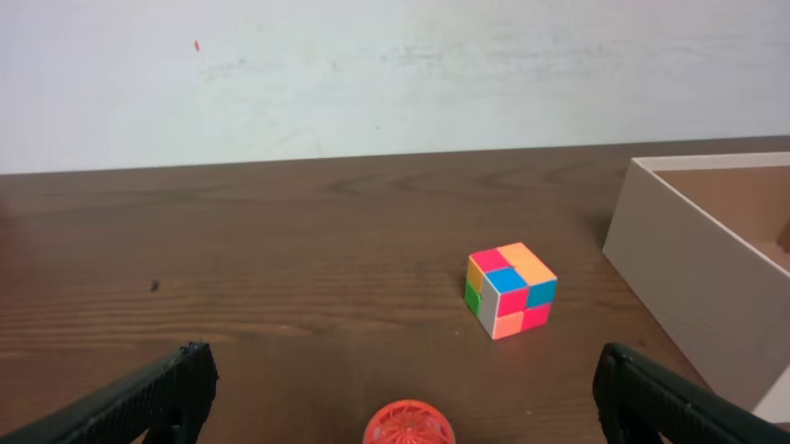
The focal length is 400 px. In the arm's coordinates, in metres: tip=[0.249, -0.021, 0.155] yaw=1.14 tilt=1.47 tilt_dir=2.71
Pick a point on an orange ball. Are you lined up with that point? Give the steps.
Orange ball: pixel (409, 423)
Spot straight below the gripper: below the image
Error right in the image: about 0.006 m
Error up in the image: about 0.070 m
Image right, in the arm's axes = (cos(yaw), sin(yaw)) = (cos(1.14), sin(1.14)) = (0.418, 0.909)
Image up, in the arm's axes = (-sin(yaw), cos(yaw)) = (-0.909, 0.418)
Move = error right * image right + error up * image up = 0.006 * (0.418, 0.909) + 0.070 * (-0.909, 0.418) = (-0.061, 0.035) m
Target = tip + move = (0.249, -0.021) + (-0.061, 0.035) = (0.188, 0.014) m
Distance to move = sqrt((-0.061)^2 + 0.035^2) = 0.070 m
Lined up (within 0.02 m)? 0.070 >= 0.02, so no
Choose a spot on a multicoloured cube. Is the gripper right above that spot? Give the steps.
Multicoloured cube: pixel (510, 290)
Spot straight below the gripper: below the image
Error right in the image: about 0.080 m
Error up in the image: about 0.154 m
Image right, in the arm's axes = (cos(yaw), sin(yaw)) = (cos(1.14), sin(1.14)) = (0.418, 0.909)
Image up, in the arm's axes = (-sin(yaw), cos(yaw)) = (-0.909, 0.418)
Move = error right * image right + error up * image up = 0.080 * (0.418, 0.909) + 0.154 * (-0.909, 0.418) = (-0.107, 0.137) m
Target = tip + move = (0.249, -0.021) + (-0.107, 0.137) = (0.142, 0.116) m
Distance to move = sqrt((-0.107)^2 + 0.137^2) = 0.174 m
Lined up (within 0.02 m)? 0.174 >= 0.02, so no
